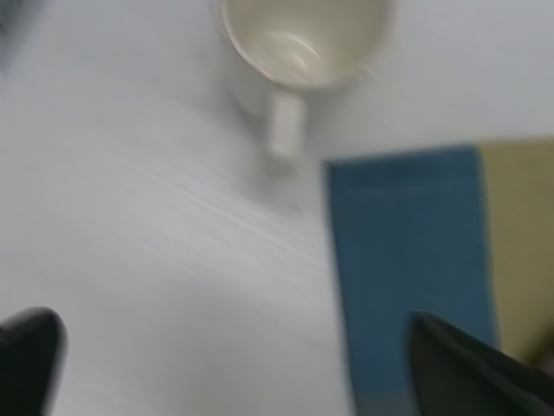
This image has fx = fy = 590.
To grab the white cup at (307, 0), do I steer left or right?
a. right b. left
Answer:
a
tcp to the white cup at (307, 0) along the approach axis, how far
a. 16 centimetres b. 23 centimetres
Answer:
b
